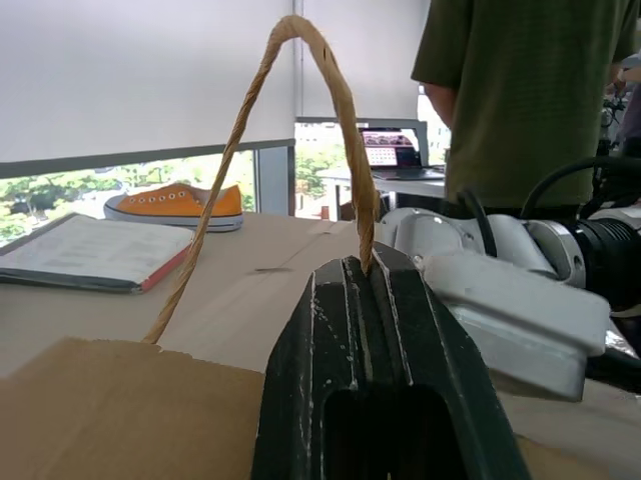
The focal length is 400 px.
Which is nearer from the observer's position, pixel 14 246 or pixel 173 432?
pixel 173 432

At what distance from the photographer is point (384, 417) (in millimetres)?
60

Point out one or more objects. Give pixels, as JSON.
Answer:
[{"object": "handle", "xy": [354, 150]}]

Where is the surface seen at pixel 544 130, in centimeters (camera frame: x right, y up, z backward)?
(50.8, 25.2, -89.8)

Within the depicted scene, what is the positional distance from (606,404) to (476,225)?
0.601ft

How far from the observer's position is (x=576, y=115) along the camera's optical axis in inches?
35.35

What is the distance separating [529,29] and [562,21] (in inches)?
2.94

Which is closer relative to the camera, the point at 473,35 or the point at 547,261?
the point at 547,261

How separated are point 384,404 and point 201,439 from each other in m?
0.040

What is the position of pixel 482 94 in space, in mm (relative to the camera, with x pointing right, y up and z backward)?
(372, 339, -912)

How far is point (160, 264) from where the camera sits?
0.487m

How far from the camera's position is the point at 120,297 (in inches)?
17.57

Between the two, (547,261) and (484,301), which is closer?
(484,301)

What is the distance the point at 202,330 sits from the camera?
377 millimetres

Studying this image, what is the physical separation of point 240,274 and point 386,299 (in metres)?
0.455

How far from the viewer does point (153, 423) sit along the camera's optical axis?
8.0 cm

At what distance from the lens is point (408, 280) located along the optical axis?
0.239 feet

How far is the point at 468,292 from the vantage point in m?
0.095
